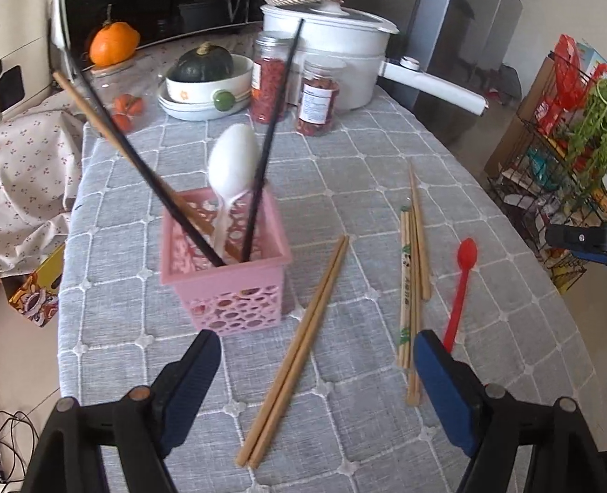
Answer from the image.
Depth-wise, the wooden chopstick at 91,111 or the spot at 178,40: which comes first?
wooden chopstick at 91,111
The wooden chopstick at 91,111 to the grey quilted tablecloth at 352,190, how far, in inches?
11.7
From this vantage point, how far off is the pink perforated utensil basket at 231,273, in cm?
15.7
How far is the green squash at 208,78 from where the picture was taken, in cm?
37.4
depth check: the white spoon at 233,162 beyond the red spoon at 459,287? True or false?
false
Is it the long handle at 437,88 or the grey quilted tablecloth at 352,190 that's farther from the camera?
long handle
